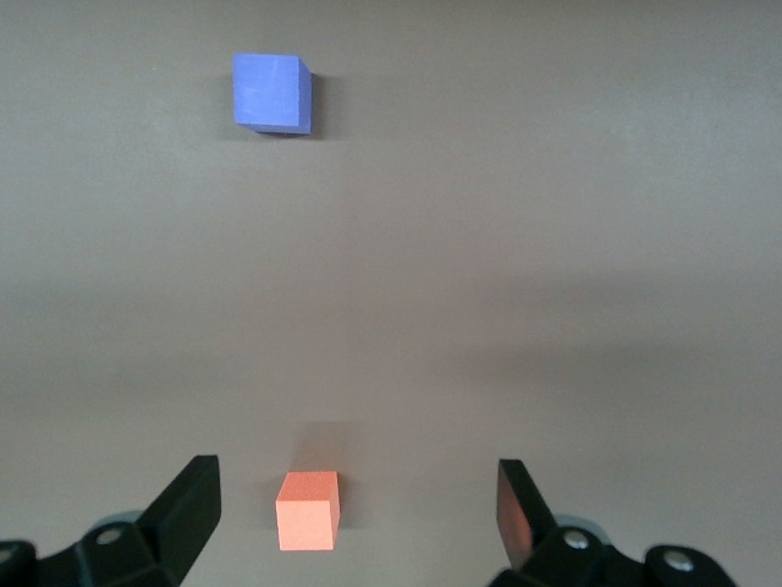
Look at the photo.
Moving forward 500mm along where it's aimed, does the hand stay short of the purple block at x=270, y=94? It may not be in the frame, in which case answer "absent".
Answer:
No
